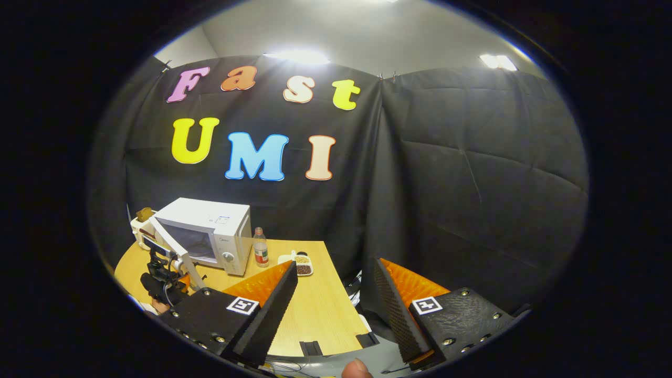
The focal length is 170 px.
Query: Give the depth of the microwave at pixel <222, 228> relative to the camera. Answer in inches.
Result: 18.2
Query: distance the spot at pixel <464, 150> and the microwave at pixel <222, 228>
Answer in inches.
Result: 37.9
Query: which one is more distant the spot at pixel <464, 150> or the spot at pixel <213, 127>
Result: spot at pixel <213, 127>
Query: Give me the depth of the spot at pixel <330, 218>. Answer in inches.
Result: 38.6
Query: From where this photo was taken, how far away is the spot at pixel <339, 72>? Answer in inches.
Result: 35.7
